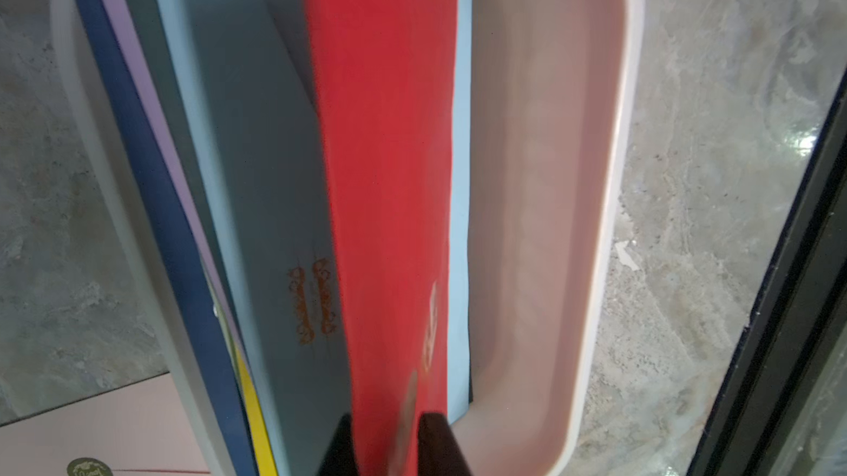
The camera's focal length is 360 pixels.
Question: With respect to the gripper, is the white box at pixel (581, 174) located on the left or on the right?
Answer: right

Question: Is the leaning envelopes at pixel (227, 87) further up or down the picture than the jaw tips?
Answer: up

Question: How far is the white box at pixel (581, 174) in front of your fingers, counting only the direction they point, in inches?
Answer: 2.2

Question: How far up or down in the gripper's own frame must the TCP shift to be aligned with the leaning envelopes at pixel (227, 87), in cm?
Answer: 7.4 up

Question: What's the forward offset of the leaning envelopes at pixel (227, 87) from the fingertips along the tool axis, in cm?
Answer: 4.1

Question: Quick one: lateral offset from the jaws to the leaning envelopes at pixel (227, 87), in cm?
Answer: 4.5 left

